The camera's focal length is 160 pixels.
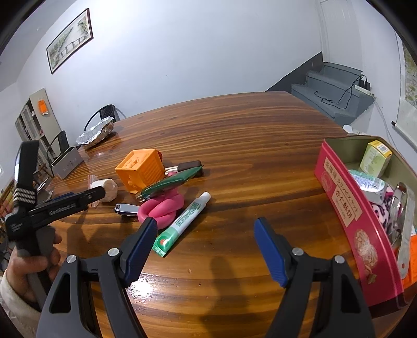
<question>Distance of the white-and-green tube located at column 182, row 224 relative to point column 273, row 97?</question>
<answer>about 0.576 m</answer>
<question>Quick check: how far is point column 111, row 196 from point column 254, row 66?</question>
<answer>about 1.819 m</answer>
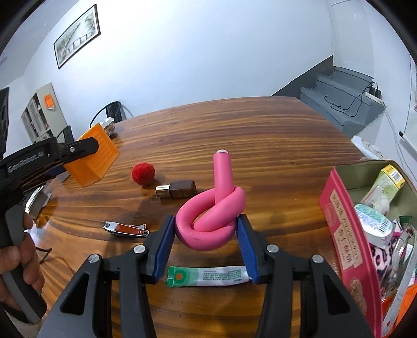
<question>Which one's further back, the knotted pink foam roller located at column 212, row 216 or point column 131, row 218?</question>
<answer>point column 131, row 218</answer>
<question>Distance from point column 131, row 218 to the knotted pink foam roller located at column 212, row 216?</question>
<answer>about 0.166 m</answer>
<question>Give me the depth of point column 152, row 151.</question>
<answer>about 0.365 m</answer>
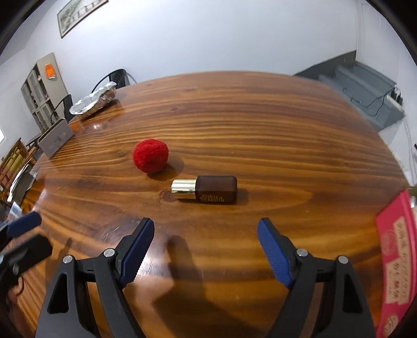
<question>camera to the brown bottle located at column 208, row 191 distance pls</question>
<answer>about 0.139 m</answer>
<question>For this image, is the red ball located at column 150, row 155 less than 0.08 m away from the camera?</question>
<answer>nope</answer>
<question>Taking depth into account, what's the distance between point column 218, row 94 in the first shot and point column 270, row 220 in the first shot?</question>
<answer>about 1.787 m</answer>
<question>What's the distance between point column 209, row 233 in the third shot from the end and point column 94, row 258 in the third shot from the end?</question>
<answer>about 0.130 m</answer>
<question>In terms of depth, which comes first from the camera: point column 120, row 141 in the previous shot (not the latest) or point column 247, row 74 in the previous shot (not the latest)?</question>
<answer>point column 120, row 141 in the previous shot (not the latest)</answer>
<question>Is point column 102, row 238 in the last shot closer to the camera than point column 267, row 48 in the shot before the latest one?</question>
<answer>yep</answer>
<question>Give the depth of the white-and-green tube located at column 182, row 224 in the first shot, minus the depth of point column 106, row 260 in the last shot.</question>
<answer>0.113 m</answer>
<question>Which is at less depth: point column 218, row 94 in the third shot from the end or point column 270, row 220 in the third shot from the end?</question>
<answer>point column 270, row 220 in the third shot from the end</answer>
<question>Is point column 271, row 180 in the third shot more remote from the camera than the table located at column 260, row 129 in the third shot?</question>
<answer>nope</answer>
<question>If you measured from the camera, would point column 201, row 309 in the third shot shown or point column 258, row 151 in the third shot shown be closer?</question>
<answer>point column 201, row 309 in the third shot shown</answer>
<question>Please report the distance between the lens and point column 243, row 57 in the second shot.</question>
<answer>about 1.279 m</answer>
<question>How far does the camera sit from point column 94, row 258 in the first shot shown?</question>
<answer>about 0.064 m</answer>
